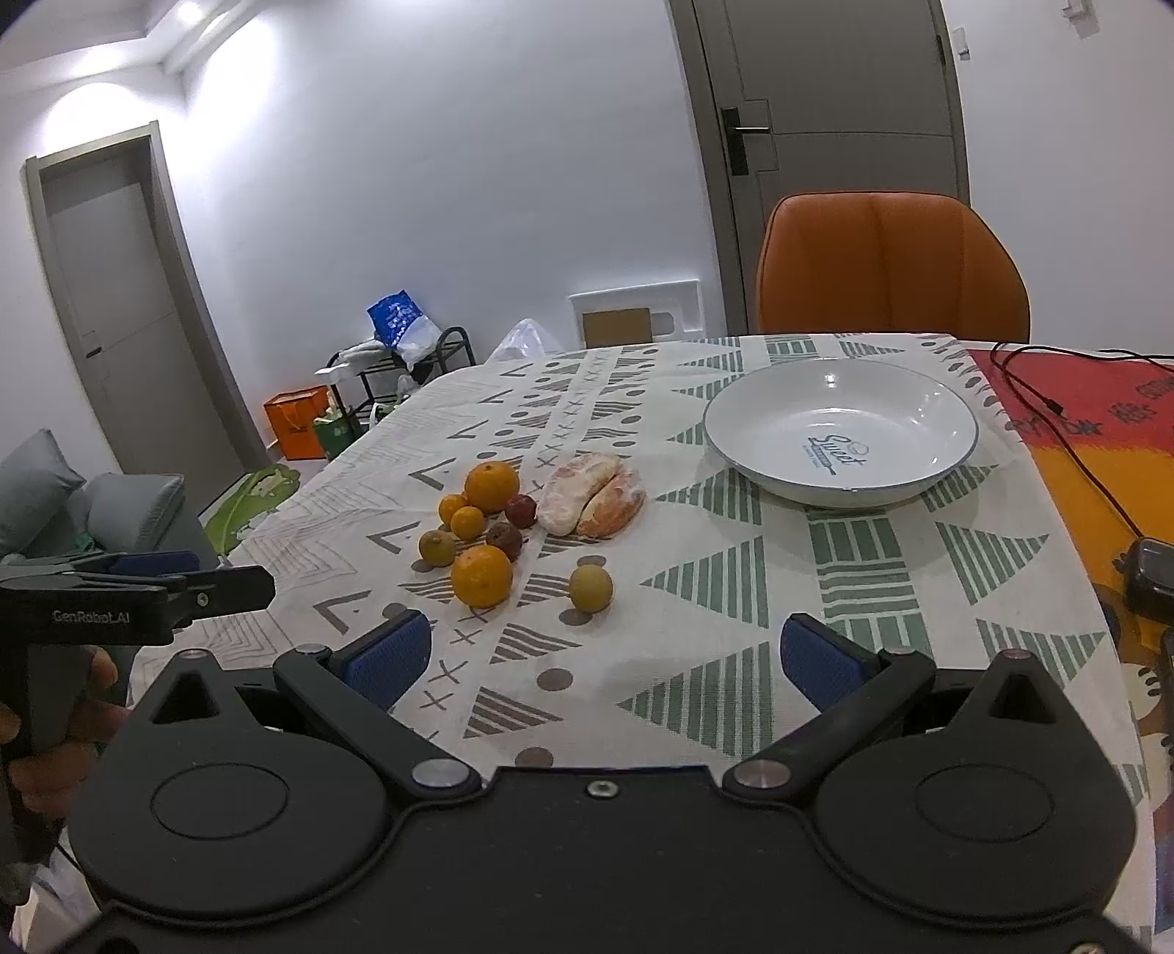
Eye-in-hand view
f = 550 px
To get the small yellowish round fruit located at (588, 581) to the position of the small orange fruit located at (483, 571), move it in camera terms 63 mm left, 3 mm up and 13 mm forward.
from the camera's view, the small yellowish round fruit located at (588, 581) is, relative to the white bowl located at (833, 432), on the left.
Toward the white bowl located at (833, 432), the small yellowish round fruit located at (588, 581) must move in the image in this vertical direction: up.
